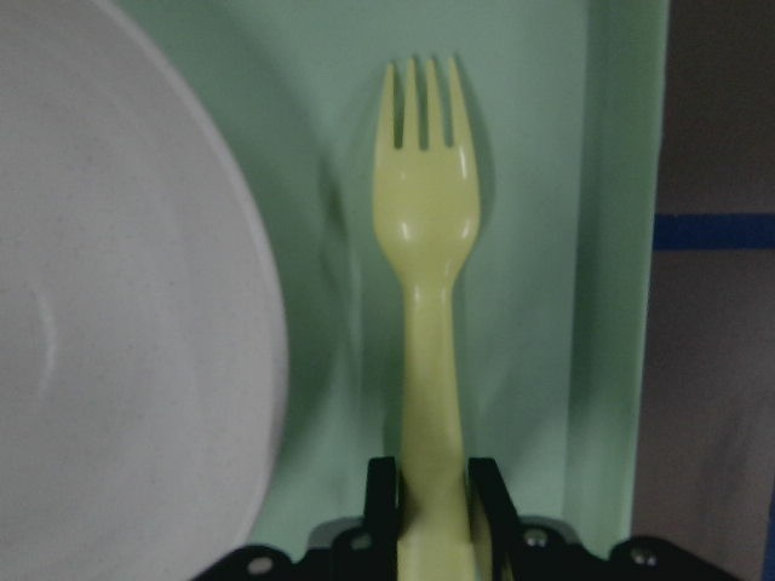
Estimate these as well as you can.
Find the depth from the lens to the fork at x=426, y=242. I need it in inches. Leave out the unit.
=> 5.6
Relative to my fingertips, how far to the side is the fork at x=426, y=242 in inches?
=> left by 0.1
